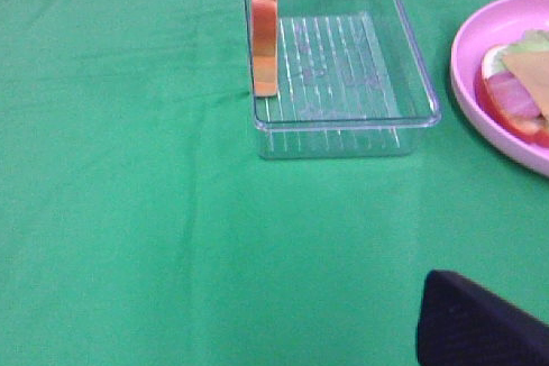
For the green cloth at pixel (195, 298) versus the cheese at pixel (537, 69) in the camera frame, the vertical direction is down.
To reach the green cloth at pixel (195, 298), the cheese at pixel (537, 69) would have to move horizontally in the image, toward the left.
